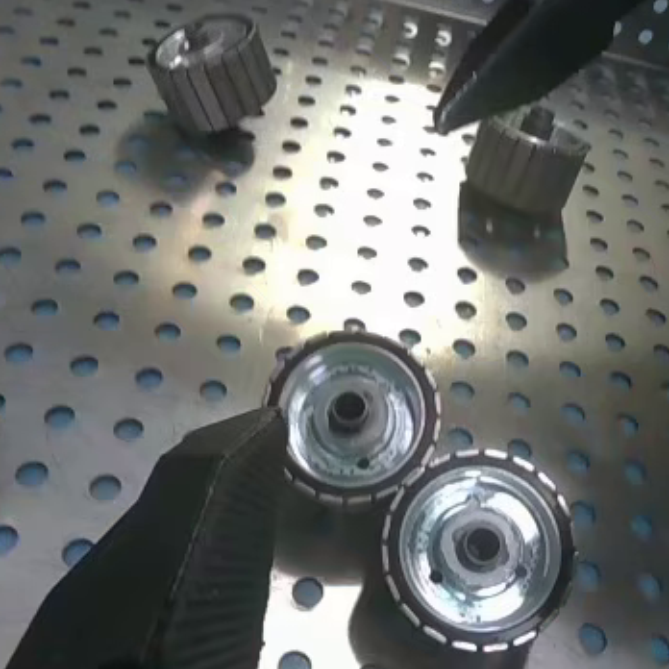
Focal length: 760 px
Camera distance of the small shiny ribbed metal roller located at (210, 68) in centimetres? 22.0 centimetres.
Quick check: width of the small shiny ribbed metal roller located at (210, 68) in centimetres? 3.4 centimetres.
